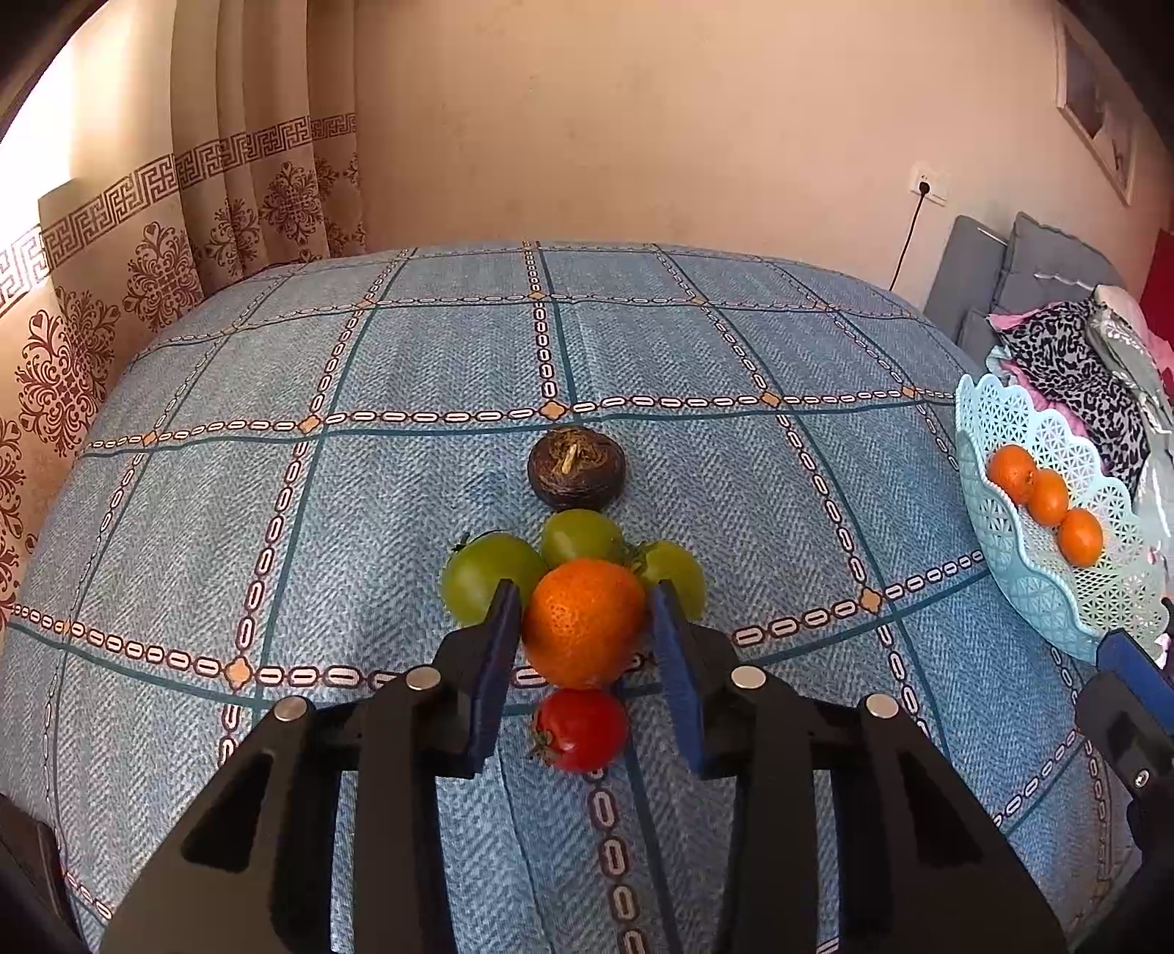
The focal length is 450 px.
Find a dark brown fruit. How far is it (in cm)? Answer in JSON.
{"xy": [577, 470], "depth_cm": 17.2}
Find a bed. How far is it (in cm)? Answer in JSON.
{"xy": [412, 456], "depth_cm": 19.4}
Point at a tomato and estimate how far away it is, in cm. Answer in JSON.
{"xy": [582, 729], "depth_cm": 10.9}
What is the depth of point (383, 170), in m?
0.772
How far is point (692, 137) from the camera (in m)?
0.796
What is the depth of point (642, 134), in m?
0.788
